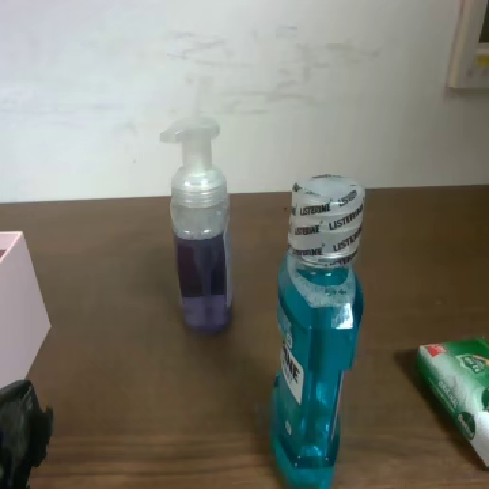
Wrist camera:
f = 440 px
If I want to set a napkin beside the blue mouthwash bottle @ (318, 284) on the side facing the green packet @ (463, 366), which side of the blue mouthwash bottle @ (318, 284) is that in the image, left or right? Right.
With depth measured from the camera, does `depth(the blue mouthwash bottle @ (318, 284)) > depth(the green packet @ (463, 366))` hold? No.
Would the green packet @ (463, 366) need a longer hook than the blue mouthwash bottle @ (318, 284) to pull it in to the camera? Yes.
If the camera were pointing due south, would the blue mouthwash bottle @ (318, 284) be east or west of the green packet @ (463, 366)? East.
